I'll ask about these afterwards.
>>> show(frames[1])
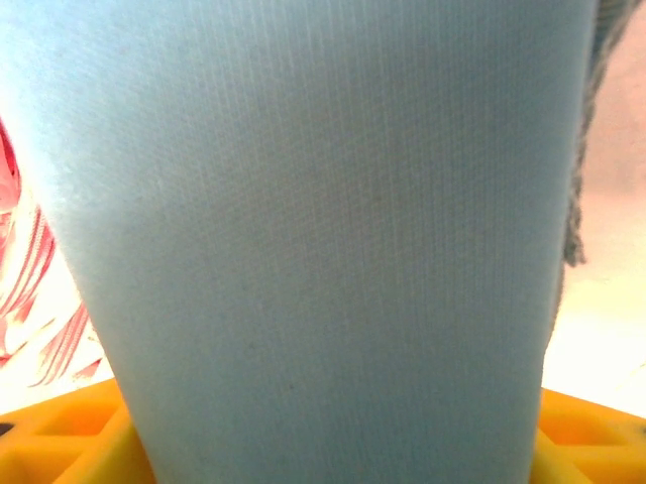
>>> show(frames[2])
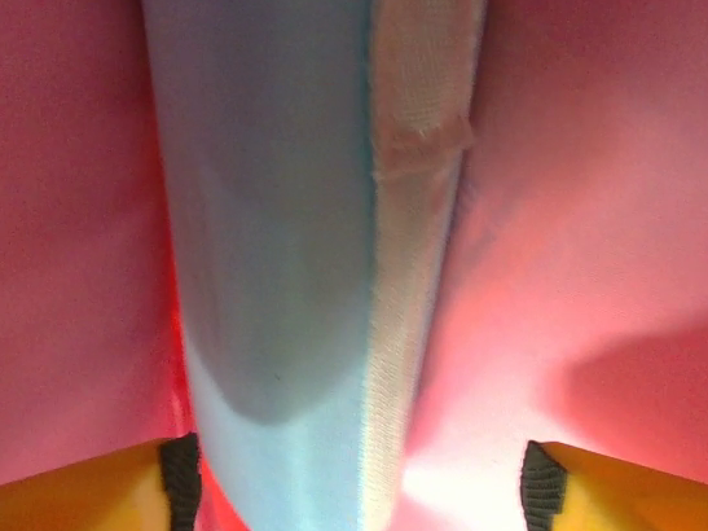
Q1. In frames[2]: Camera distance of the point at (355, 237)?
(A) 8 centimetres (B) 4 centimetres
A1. A

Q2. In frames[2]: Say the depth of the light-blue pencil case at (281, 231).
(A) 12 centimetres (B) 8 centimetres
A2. B

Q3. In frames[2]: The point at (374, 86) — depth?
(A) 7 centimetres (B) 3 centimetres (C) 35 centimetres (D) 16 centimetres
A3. A

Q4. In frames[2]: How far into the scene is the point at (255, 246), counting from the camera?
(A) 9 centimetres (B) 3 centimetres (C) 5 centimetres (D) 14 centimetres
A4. A

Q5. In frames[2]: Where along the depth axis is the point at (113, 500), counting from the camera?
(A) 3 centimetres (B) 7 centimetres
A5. B

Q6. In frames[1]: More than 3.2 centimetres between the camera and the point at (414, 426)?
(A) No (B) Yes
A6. B

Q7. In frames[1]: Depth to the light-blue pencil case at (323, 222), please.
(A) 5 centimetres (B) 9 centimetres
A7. A

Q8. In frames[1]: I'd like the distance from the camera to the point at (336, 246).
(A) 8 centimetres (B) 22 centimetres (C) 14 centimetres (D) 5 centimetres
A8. D

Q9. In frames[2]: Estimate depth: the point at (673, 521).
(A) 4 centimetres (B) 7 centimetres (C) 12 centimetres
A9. B

